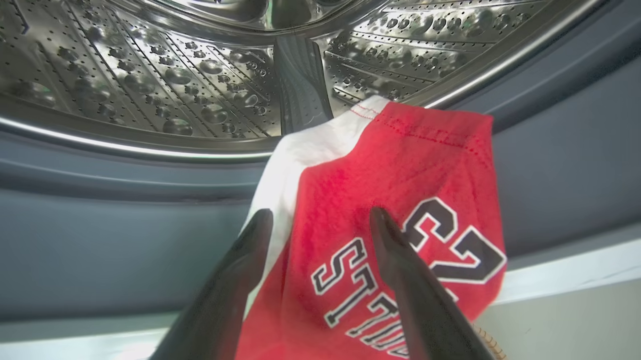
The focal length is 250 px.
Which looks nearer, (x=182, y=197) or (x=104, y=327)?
(x=104, y=327)

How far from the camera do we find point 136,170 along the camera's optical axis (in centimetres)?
13.7

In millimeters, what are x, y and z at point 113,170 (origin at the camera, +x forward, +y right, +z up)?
(133, -116, 2)

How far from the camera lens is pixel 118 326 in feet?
0.327

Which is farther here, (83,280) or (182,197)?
(182,197)

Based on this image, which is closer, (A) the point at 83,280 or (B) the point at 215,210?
(A) the point at 83,280

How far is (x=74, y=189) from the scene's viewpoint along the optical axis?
0.120 meters

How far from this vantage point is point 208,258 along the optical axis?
0.123m

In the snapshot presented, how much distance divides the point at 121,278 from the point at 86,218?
36mm

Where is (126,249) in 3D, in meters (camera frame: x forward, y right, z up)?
(0.116, -0.095, -0.037)

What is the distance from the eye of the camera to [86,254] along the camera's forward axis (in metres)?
0.108

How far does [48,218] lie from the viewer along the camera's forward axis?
4.20 inches

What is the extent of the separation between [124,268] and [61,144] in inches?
3.20

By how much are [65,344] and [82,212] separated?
59 millimetres

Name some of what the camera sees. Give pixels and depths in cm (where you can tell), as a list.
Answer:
- jersey [401, 170]
- steel drum [150, 74]
- grey gasket [100, 240]: 11.4 cm

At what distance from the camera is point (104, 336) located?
96 millimetres

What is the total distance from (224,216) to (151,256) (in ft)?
0.127

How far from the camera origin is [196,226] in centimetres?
13.3
